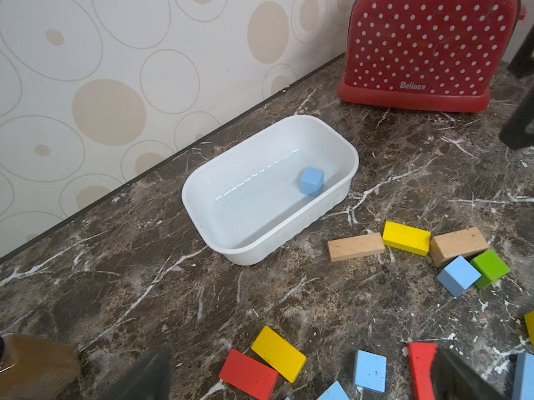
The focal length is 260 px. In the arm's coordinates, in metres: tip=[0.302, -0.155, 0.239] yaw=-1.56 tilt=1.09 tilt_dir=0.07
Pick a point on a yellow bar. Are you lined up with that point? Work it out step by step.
Yellow bar: pixel (282, 356)
Where the gripper would land if lowered vertically: (324, 393)
Error right in the picture ≈ -0.046 m
Error up in the picture ≈ 0.032 m
Picture right, in the arm's axes = (cos(yaw), sin(yaw)) = (cos(-1.56), sin(-1.56)) = (0.011, -1.000)
Picture up, in the arm's axes = (-sin(yaw), cos(yaw)) = (1.000, 0.011)
Move = error right · picture right + error up · picture up = -0.046 · (0.011, -1.000) + 0.032 · (1.000, 0.011) = (0.031, 0.046) m
Target = tip + move = (0.302, -0.155) + (0.031, 0.046) = (0.333, -0.109) m
Distance to move = √(0.031² + 0.046²) = 0.055 m
Lined up (within 0.02 m)? 0.055 ≥ 0.02, so no
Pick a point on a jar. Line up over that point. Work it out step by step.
Jar: pixel (14, 366)
Where the gripper would land if lowered vertically: (324, 393)
Error right in the picture ≈ -0.295 m
Error up in the picture ≈ 0.018 m
Picture right, in the arm's axes = (cos(yaw), sin(yaw)) = (cos(-1.56), sin(-1.56)) = (0.011, -1.000)
Picture up, in the arm's axes = (-sin(yaw), cos(yaw)) = (1.000, 0.011)
Move = error right · picture right + error up · picture up = -0.295 · (0.011, -1.000) + 0.018 · (1.000, 0.011) = (0.015, 0.295) m
Target = tip + move = (0.302, -0.155) + (0.015, 0.295) = (0.317, 0.140) m
Distance to move = √(0.015² + 0.295²) = 0.295 m
Already lined up (within 0.02 m)? 0.295 ≥ 0.02, so no
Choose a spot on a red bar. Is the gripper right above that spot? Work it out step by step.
Red bar: pixel (246, 374)
Where the gripper would land if lowered vertically: (324, 393)
Error right in the picture ≈ -0.085 m
Error up in the picture ≈ 0.017 m
Picture right, in the arm's axes = (cos(yaw), sin(yaw)) = (cos(-1.56), sin(-1.56)) = (0.011, -1.000)
Picture up, in the arm's axes = (-sin(yaw), cos(yaw)) = (1.000, 0.011)
Move = error right · picture right + error up · picture up = -0.085 · (0.011, -1.000) + 0.017 · (1.000, 0.011) = (0.016, 0.085) m
Target = tip + move = (0.302, -0.155) + (0.016, 0.085) = (0.318, -0.070) m
Distance to move = √(0.016² + 0.085²) = 0.086 m
Lined up (within 0.02 m)? 0.086 ≥ 0.02, so no
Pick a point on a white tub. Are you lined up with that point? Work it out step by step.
White tub: pixel (246, 205)
Where the gripper would land if lowered vertically: (324, 393)
Error right in the picture ≈ -0.115 m
Error up in the picture ≈ 0.242 m
Picture right, in the arm's axes = (cos(yaw), sin(yaw)) = (cos(-1.56), sin(-1.56)) = (0.011, -1.000)
Picture up, in the arm's axes = (-sin(yaw), cos(yaw)) = (1.000, 0.011)
Move = error right · picture right + error up · picture up = -0.115 · (0.011, -1.000) + 0.242 · (1.000, 0.011) = (0.241, 0.118) m
Target = tip + move = (0.302, -0.155) + (0.241, 0.118) = (0.543, -0.037) m
Distance to move = √(0.241² + 0.118²) = 0.268 m
Lined up (within 0.02 m)? 0.268 ≥ 0.02, so no
